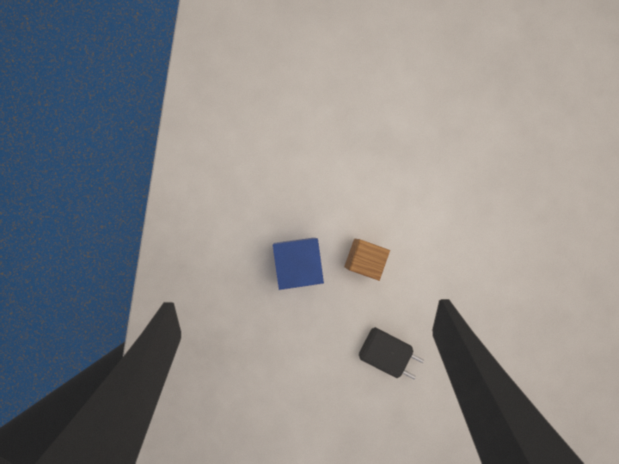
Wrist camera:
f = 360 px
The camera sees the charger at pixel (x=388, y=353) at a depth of 365 millimetres.
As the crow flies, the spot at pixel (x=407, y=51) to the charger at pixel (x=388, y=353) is 317 millimetres.
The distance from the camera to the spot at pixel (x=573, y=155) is 394 millimetres.
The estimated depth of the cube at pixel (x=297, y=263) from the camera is 333 millimetres.
